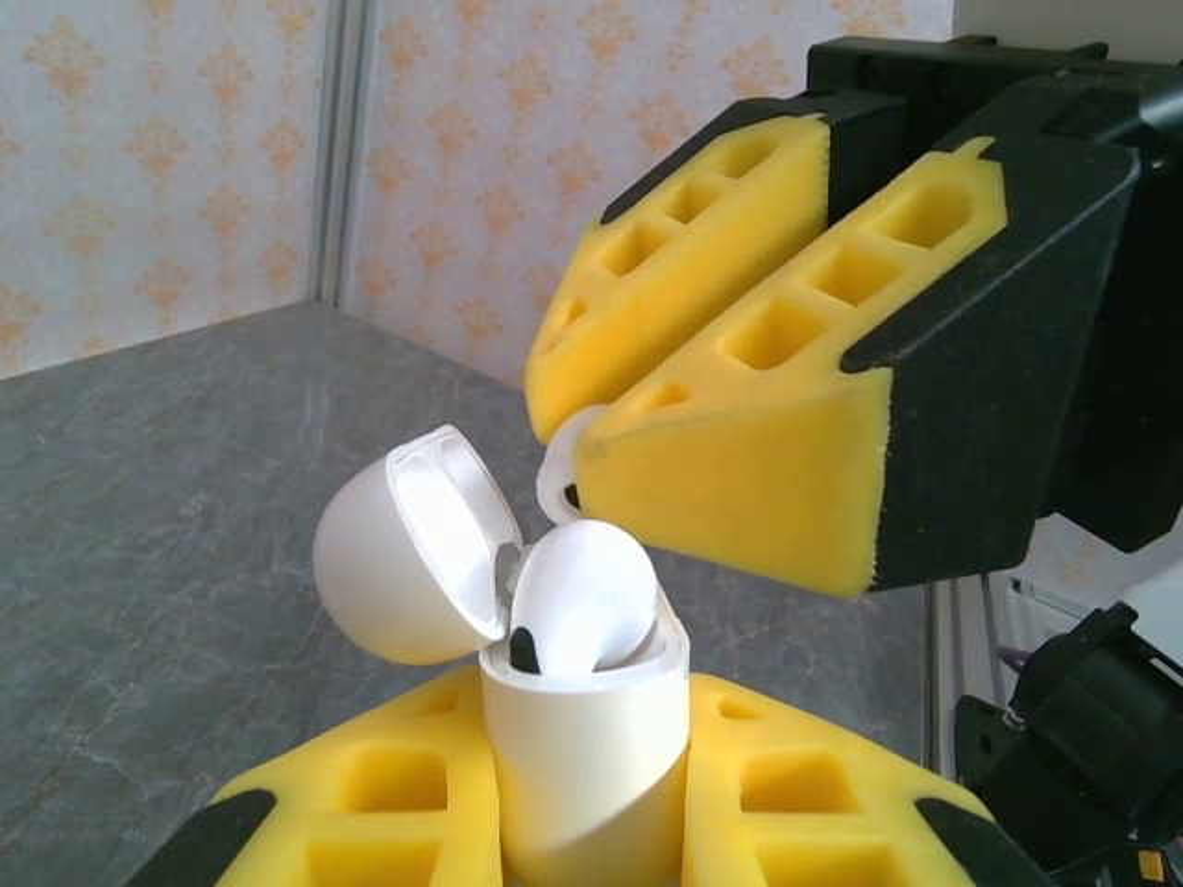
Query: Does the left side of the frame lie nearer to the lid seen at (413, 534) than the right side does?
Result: yes
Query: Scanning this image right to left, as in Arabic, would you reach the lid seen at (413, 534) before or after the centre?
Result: after
